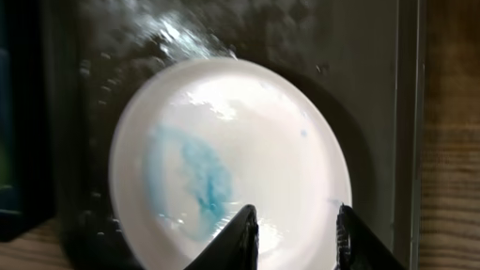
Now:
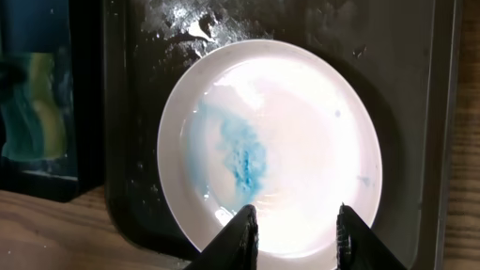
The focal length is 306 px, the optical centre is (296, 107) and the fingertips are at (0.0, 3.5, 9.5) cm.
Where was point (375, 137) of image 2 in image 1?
[342, 157]
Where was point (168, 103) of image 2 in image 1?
[119, 126]
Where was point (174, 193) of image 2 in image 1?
[132, 222]
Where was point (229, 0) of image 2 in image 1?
[184, 13]
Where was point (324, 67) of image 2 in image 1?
[287, 86]
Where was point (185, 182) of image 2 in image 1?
[145, 209]
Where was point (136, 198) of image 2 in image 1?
[93, 230]
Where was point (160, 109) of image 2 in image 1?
[110, 134]
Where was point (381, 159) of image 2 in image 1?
[349, 179]
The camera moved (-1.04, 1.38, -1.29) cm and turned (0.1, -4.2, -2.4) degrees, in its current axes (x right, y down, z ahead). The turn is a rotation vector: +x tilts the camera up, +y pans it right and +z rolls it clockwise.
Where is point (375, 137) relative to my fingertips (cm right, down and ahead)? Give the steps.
In image 1: (342, 157)
Lens distortion: small
Corrected for the turn = (342, 157) rotated by (-0.1, 4.2, 2.4) degrees = (363, 161)
Disparity in y = 161 − 137 = 24 px
Pixels from centre = 161 − 107 = 54 px
Depth = (focal length × move down − pixels from centre × move ahead) ÷ disparity = (306 × 1.38 − 54 × (-1.29)) ÷ 24 = (422.28 − (-69.66)) ÷ 24 = 491.94 ÷ 24 = 20.5 cm
Right of the camera = (x − centre x) × depth ÷ focal length = (375 − 296) × 20.5 ÷ 306 = 5.3 cm
Down from the camera = (y − centre y) × depth ÷ focal length = (137 − 107) × 20.5 ÷ 306 = 2.0 cm
From the fingertips = (right, down, depth) − fingertips = (5.3, 2.0, 20.5) − (0.0, 3.5, 9.5) = (5.3, -1.5, 11.0) cm
Would the fingertips close on that exact spot? no
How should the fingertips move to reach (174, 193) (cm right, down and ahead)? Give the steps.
In image 1: (132, 222)
Lens distortion: small
Corrected for the turn = (132, 222) rotated by (-0.1, 4.2, 2.4) degrees = (155, 212)
Disparity in x = 155 − 174 = -19 px
Pixels from centre = 155 − 296 = -141 px
Depth = (focal length × move right − pixels from centre × move ahead) ÷ disparity = (306 × (-1.04) − (-141) × (-1.29)) ÷ (-19) = (-318.24 − 181.89) ÷ (-19) = -500.13 ÷ (-19) = 26.3 cm
Right of the camera ≈ -10.6 cm
Down from the camera ≈ 7.5 cm
From the fingertips = (right, down, depth) − fingertips = (-10.6, 7.5, 26.3) − (0.0, 3.5, 9.5) = (-10.6, 4.0, 16.8) cm
Would the fingertips close on that exact spot? no
